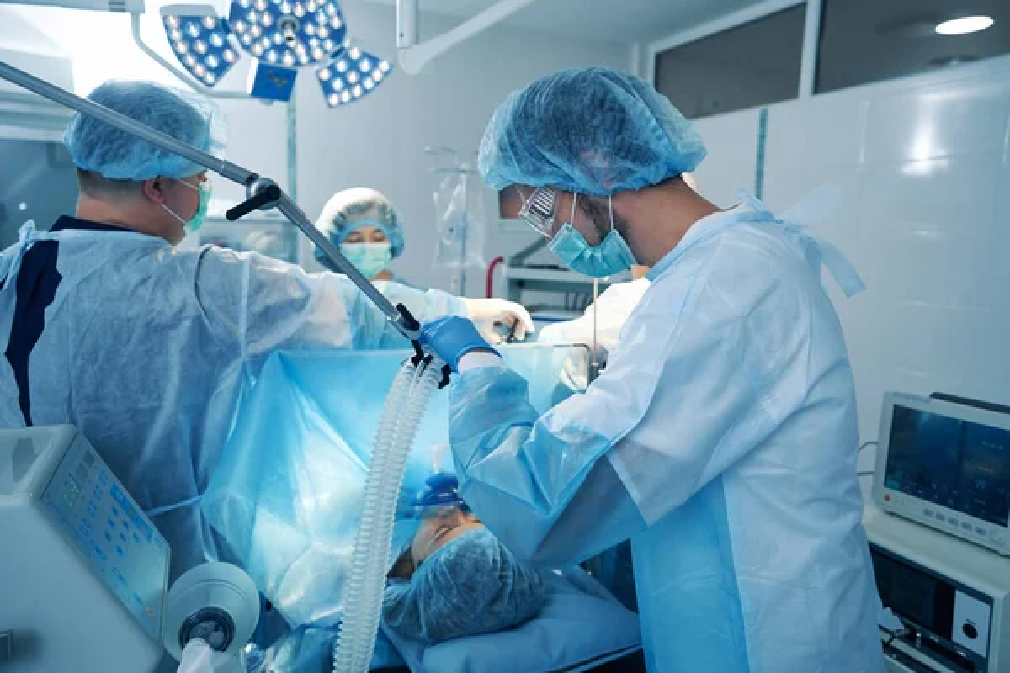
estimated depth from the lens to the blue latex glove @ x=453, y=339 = 1153 mm.
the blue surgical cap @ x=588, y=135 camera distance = 1141 mm.
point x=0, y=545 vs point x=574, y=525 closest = Point x=0, y=545.
